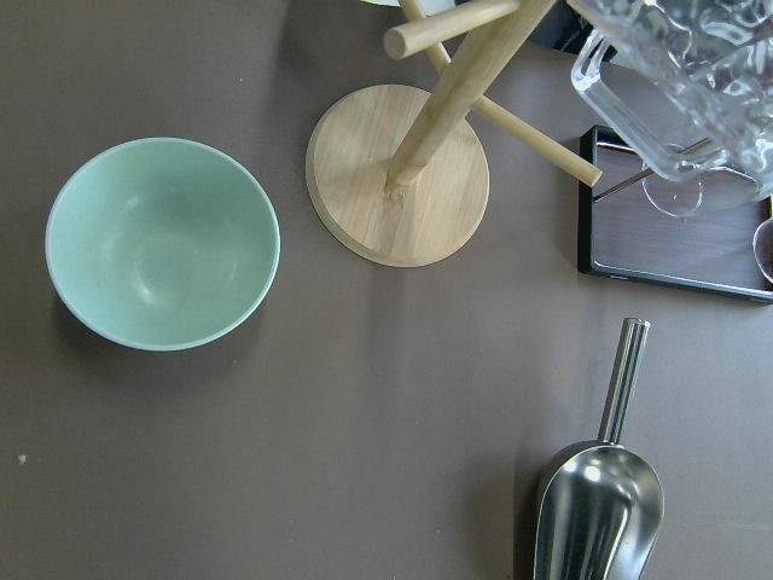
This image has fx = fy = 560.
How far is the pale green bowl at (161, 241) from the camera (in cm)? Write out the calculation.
Real size: about 13.3 cm
Edge pixels: (163, 138), (163, 351)
Apparent size = 351 - 138 = 213 px
Depth = focal length * real size / apparent size = 560 * 13.3 / 213 = 35.0 cm
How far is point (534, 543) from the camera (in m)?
0.42
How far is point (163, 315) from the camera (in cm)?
36.8
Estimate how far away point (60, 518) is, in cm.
34.8
